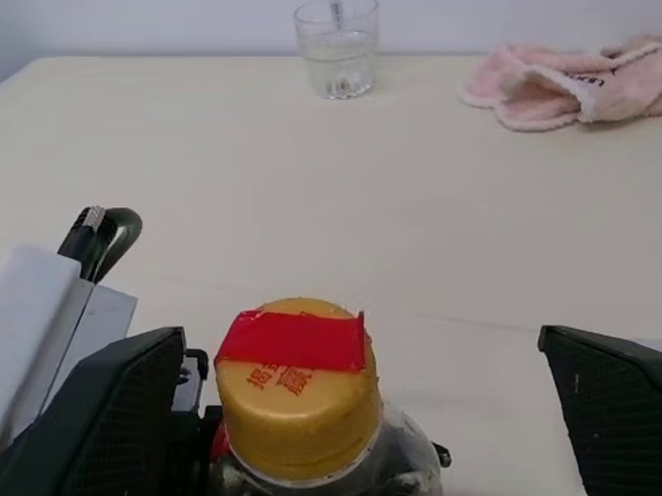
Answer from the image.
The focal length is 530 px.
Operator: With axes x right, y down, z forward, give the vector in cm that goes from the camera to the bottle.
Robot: (0.3, 3.9, 10.7)
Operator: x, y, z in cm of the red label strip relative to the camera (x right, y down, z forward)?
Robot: (-0.9, 0.9, 10.5)
